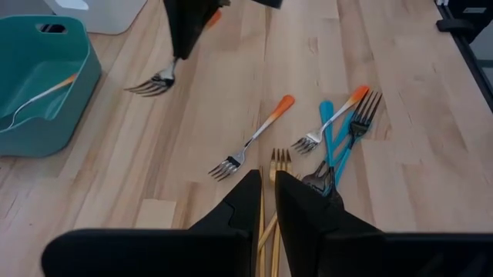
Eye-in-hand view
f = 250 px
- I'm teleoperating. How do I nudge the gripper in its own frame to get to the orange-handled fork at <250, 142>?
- 0.3 in left, 2.4 in down, 8.6 in forward
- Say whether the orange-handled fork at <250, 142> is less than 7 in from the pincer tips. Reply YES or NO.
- NO
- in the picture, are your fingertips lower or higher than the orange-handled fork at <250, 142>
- lower
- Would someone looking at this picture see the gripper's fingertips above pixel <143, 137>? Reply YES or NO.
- NO
